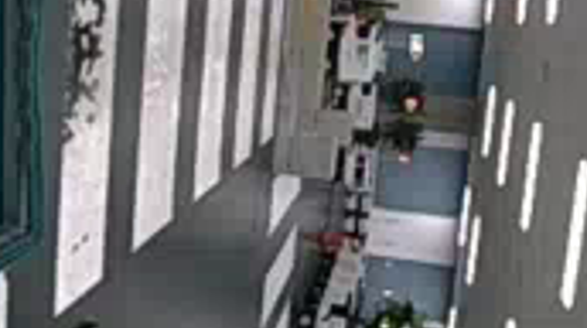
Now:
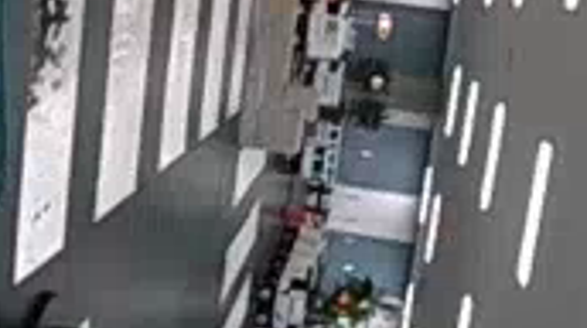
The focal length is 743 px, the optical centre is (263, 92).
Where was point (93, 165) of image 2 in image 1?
[130, 196]
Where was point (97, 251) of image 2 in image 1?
[135, 281]
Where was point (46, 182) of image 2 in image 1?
[83, 214]
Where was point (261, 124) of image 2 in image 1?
[294, 150]
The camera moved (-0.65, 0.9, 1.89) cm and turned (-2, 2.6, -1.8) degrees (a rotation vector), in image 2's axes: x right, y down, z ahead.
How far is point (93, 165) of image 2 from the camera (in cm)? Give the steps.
Same point in image 1: (130, 196)
Lens distortion: small
With the camera's turn undone = (130, 196) rotated by (2, -2.6, 1.8) degrees = (93, 166)
Shift in y = 166 - 165 = 1 px, too small to triangulate
Depth by eye ≈ 315.0 cm
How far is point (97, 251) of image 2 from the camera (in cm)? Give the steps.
Same point in image 1: (135, 281)
Lens distortion: small
With the camera's turn undone = (135, 281) rotated by (2, -2.6, 1.8) degrees = (96, 251)
Shift in x = 96 - 97 = -1 px, too small to triangulate
Depth by eye ≈ 338.3 cm
